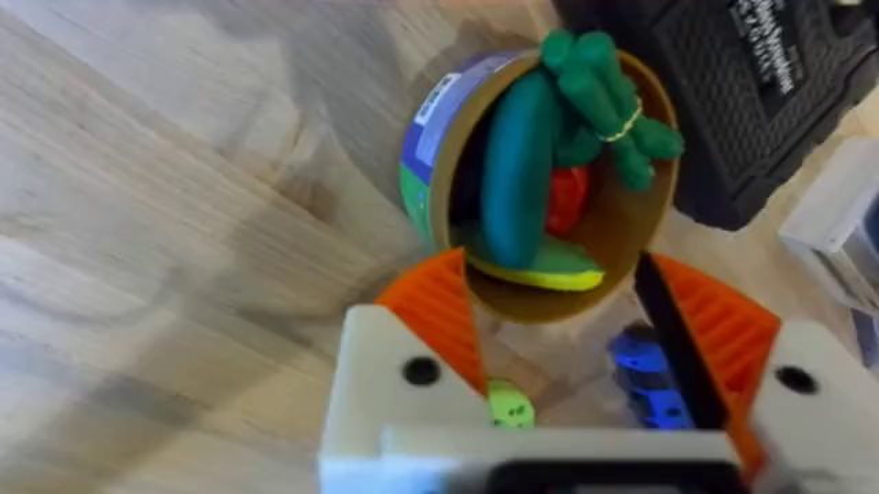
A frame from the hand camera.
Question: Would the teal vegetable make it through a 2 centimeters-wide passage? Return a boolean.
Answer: False

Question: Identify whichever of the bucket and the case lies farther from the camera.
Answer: The case.

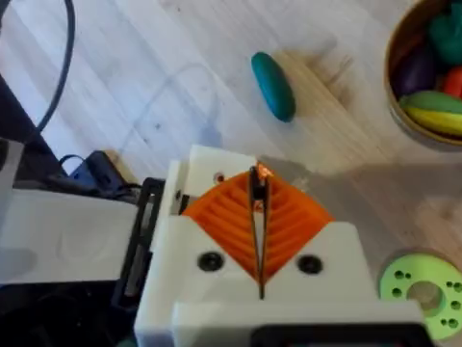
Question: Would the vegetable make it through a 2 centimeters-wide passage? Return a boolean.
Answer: False

